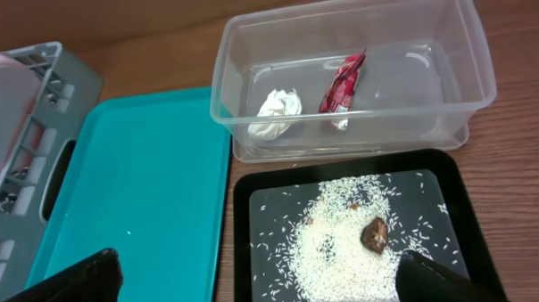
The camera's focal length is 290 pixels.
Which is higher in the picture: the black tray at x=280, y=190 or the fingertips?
the black tray at x=280, y=190

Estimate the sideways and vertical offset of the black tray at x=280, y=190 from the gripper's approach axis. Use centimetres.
3.1 right, 13.9 down

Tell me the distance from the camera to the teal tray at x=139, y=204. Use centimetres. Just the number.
45.9

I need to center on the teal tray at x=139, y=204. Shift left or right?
left

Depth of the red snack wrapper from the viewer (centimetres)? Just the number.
43.0

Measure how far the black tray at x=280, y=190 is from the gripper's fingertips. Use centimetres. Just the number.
31.7

